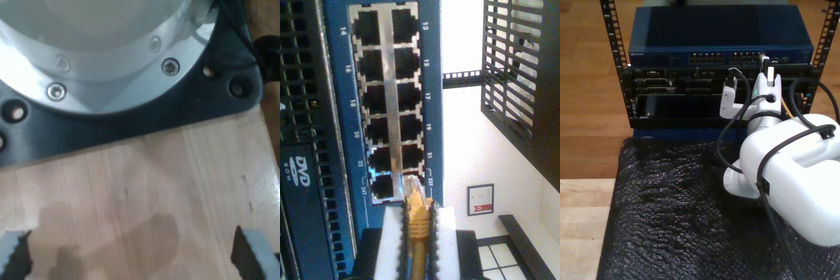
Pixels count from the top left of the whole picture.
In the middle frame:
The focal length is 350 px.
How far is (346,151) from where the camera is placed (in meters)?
0.151

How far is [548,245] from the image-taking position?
389.1 centimetres

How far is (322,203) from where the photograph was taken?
0.148m

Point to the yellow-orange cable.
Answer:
(416,217)

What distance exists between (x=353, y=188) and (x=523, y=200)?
431.6cm

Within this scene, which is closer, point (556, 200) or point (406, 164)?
point (406, 164)

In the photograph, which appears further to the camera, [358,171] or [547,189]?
[547,189]

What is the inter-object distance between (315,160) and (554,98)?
0.921 feet

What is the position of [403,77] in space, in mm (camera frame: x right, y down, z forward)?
(-7, -25, 144)

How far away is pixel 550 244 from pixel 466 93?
197.5 cm

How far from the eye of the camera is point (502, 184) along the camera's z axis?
4.072 m

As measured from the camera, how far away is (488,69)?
0.557 metres

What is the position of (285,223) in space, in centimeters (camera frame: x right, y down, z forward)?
(-5.6, 3.4, 14.9)

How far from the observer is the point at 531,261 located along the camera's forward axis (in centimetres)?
362.1

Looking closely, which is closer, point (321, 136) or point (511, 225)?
point (321, 136)

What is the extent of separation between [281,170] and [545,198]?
432.0 cm

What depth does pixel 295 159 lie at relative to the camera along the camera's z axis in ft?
0.454

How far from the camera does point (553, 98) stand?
35.6 centimetres
